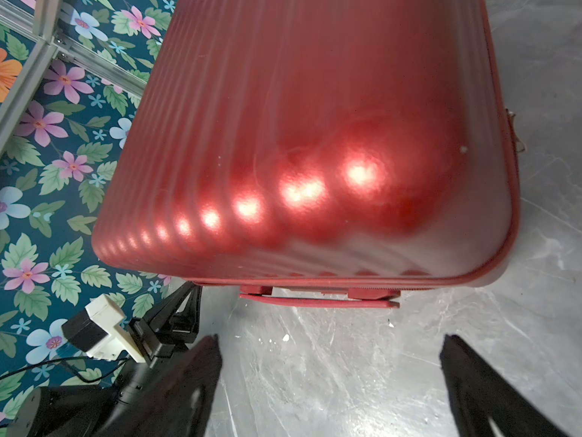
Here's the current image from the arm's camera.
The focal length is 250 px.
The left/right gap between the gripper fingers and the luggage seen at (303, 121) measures 8 millimeters left.
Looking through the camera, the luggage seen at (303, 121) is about 94 millimeters away.
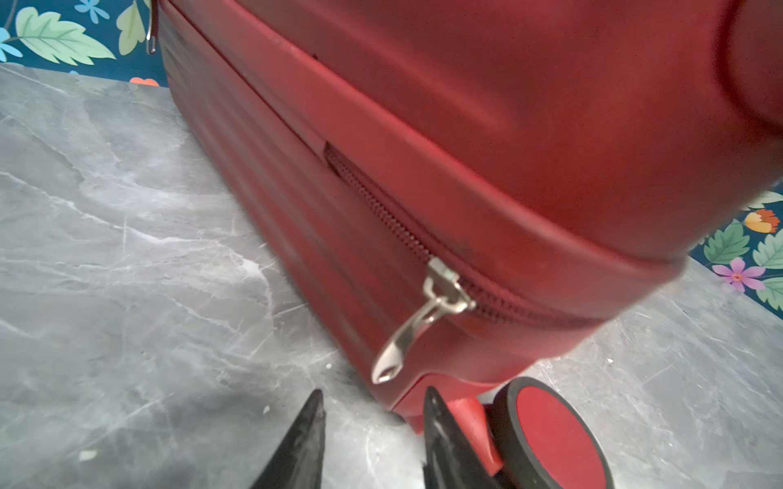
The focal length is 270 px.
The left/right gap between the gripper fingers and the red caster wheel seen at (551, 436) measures 81 millimeters right.
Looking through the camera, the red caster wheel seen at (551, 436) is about 124 millimeters away.
